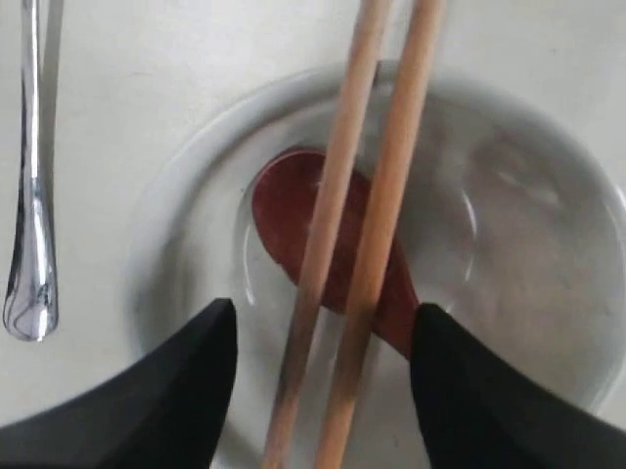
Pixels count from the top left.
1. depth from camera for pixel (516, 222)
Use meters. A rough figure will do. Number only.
0.15
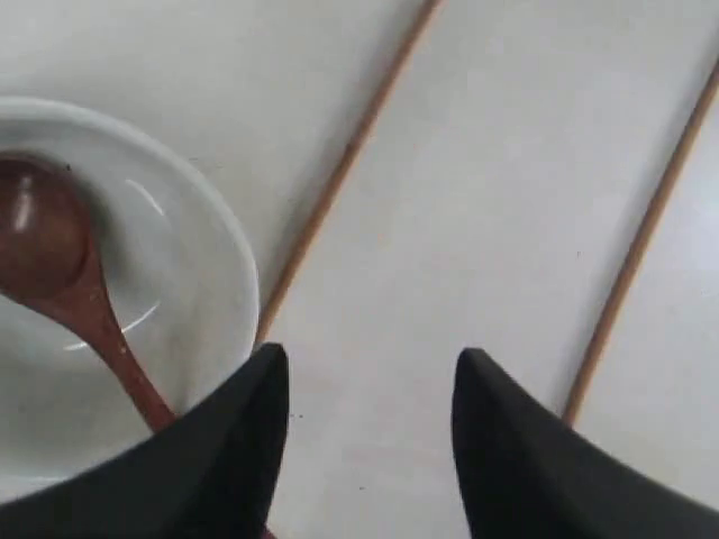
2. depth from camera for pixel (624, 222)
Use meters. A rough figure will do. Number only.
0.28
